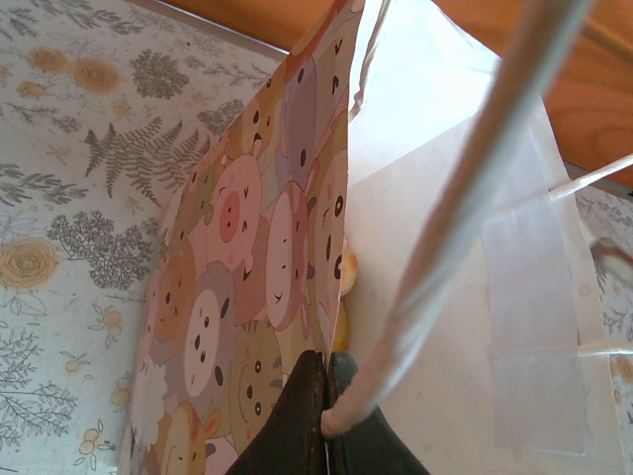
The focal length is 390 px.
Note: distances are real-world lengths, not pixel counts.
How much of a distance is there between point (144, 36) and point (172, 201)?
20.8cm

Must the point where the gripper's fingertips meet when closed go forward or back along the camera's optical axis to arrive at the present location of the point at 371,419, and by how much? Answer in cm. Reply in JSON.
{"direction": "back", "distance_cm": 3.4}

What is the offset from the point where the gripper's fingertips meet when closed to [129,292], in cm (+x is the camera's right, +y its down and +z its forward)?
(-15.9, 1.4, 22.5)

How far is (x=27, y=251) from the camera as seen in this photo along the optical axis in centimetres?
30.0

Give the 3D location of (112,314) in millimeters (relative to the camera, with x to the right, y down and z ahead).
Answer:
(-166, 63, 310)

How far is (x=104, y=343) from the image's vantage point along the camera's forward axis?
0.987 ft

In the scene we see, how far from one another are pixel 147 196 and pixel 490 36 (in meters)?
0.465

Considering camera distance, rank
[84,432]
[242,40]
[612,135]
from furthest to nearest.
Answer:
1. [612,135]
2. [242,40]
3. [84,432]

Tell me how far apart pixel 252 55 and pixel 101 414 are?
1.337 ft

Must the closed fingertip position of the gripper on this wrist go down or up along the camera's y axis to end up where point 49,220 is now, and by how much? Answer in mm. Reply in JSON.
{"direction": "up", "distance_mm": 46}

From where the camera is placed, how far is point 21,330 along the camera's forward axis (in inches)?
11.09

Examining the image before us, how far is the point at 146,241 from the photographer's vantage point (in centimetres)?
34.2

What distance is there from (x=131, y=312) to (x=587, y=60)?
0.645m

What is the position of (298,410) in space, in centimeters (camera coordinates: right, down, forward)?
(-0.3, 2.9, 6.4)

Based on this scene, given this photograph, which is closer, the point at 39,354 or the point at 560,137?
the point at 39,354

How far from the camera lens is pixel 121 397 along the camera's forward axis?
29.4cm

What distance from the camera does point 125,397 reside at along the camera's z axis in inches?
11.61

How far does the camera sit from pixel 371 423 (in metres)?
0.061

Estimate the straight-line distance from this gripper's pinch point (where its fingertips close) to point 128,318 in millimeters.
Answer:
271

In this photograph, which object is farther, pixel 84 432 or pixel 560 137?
pixel 560 137

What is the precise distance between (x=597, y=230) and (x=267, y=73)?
611mm

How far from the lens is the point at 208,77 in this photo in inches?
16.96

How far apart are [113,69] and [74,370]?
28.7cm

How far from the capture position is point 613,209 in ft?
2.336

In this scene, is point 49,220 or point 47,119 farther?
point 47,119

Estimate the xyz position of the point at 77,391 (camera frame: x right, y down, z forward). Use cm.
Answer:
(-17.8, 11.5, 28.3)

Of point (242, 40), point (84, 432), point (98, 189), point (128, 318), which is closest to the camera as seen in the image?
point (84, 432)
